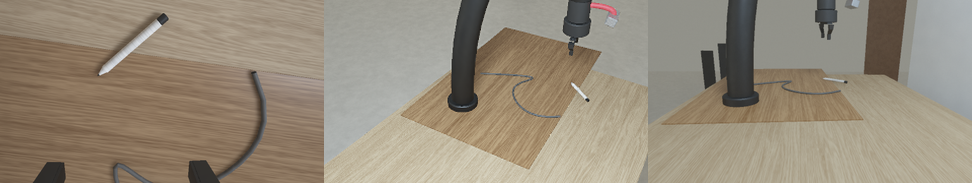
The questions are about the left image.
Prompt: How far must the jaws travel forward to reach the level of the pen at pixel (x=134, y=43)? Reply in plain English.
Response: Counting only the direction the gripper points, the pen at pixel (x=134, y=43) is ahead of the jaw tips by 14.3 centimeters.

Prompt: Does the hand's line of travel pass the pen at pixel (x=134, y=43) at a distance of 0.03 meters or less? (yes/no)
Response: no

